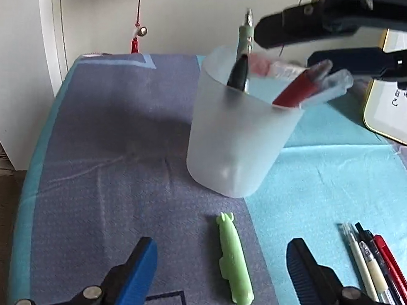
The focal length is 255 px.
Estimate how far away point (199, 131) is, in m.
0.17
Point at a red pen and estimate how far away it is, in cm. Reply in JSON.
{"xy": [301, 88], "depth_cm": 11.7}
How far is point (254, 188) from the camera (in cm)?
20.5
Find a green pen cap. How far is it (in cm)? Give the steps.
Location: (234, 260)
Edge pixels: (219, 263), (244, 256)
Size in pixels = √((244 - 219)² + (263 - 256)²) = 26 px
Real size ≈ 1.8 cm
Depth = focal length × real size / size in pixels = 255 × 1.8 / 26 = 17.7 cm
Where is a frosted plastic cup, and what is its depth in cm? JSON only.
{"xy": [241, 132], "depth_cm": 14.9}
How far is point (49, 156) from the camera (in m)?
0.18
